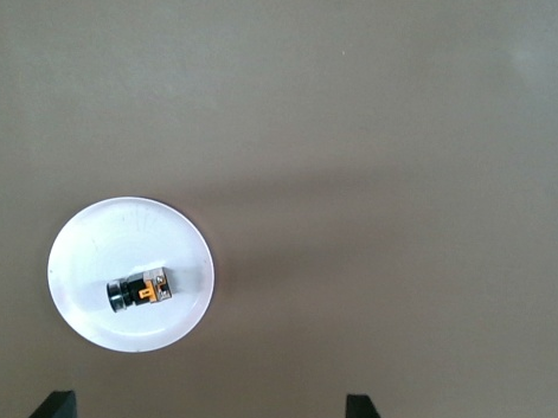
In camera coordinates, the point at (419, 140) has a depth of 550 mm.
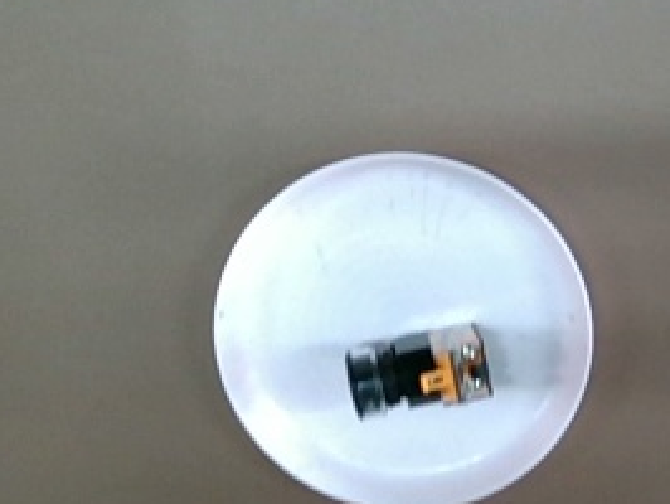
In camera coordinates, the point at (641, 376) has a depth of 481 mm.
